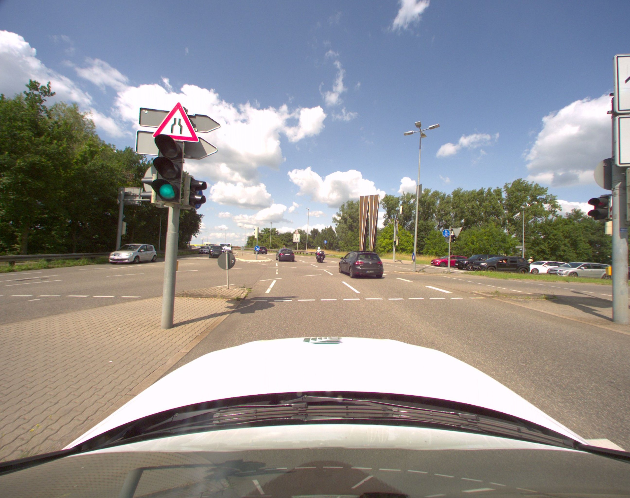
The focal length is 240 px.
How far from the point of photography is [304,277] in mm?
12826

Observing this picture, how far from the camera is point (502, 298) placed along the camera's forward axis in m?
7.59

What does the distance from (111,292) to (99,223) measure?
23.3 meters

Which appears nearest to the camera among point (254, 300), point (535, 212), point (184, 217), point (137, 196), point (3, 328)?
point (3, 328)

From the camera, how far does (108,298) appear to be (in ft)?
21.6

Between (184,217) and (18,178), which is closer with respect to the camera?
(18,178)

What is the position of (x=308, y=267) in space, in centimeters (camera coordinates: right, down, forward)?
(-87, 162, 1946)

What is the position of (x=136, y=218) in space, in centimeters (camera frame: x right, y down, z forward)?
(-2265, -359, 2919)

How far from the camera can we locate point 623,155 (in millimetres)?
5104

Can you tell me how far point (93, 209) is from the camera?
798 inches

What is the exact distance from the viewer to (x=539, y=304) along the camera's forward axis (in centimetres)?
696

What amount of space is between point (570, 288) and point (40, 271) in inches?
1107

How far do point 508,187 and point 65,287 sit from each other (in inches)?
4097

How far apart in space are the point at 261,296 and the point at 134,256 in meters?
16.3

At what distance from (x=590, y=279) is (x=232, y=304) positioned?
2254 cm

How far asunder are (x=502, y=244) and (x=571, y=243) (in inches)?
496

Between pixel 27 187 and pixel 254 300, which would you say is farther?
pixel 27 187

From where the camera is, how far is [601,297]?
9.22 m

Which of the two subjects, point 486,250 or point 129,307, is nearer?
point 129,307

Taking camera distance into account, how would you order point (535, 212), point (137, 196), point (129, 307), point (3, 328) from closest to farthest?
point (3, 328), point (129, 307), point (137, 196), point (535, 212)

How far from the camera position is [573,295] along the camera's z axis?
920 cm

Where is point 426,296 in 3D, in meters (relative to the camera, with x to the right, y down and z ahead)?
(3.54, 1.58, 7.77)

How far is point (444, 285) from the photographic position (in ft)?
34.3
